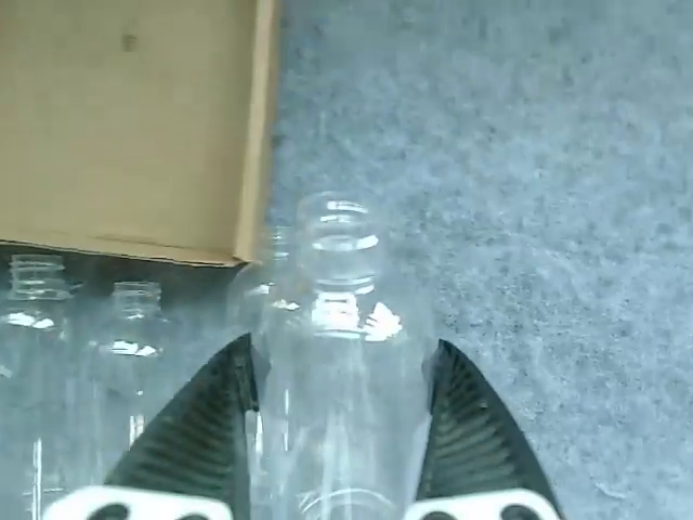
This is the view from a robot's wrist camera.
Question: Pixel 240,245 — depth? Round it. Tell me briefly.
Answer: The z-distance from the camera to pixel 240,245 is 19 cm.

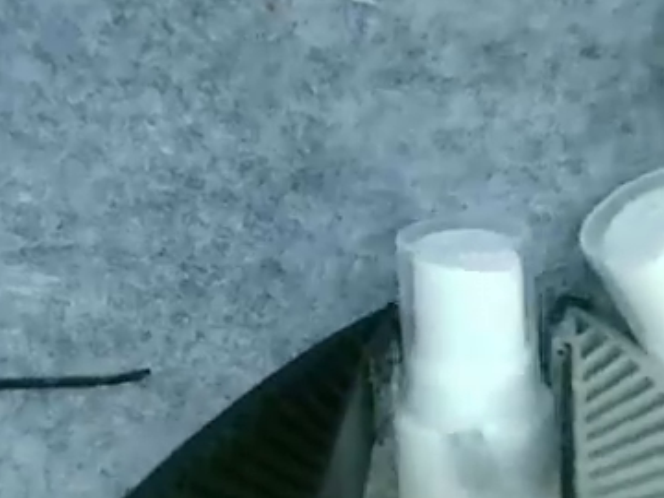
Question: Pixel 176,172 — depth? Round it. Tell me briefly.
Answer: The z-distance from the camera to pixel 176,172 is 12 cm.

